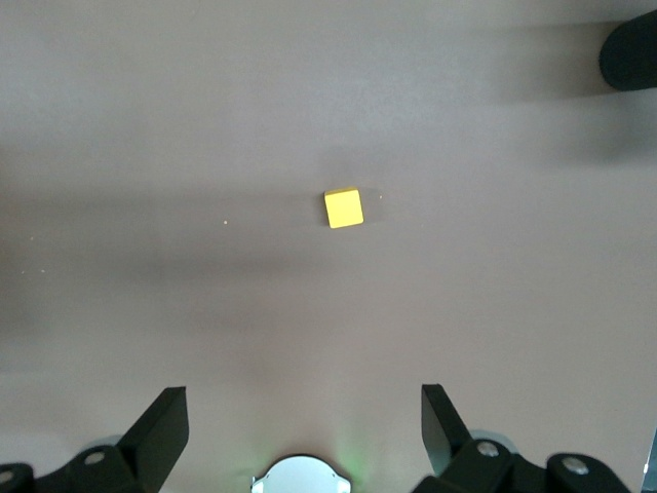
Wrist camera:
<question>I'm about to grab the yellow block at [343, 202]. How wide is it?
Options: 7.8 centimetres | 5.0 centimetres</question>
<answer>5.0 centimetres</answer>
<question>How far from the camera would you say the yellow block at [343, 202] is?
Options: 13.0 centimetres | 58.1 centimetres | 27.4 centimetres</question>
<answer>58.1 centimetres</answer>
